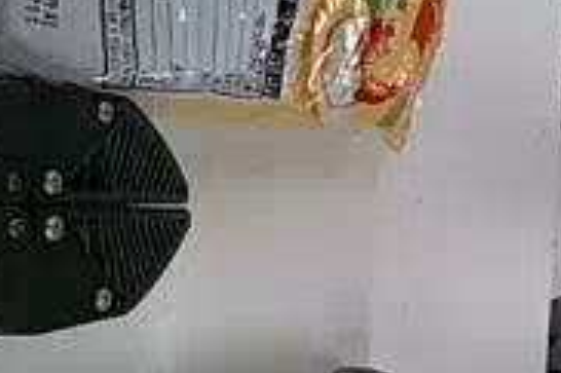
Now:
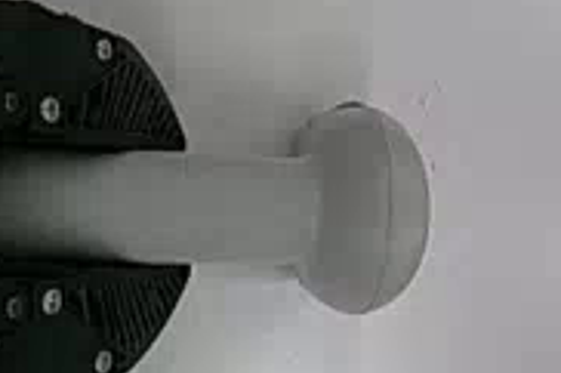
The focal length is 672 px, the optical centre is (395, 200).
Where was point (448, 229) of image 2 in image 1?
out of view
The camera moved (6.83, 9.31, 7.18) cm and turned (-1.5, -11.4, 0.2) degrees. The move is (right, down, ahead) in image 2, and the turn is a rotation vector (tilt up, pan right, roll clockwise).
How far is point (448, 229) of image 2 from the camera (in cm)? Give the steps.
Match in image 1: out of view, so can't triangulate
Depth ≈ 32.4 cm
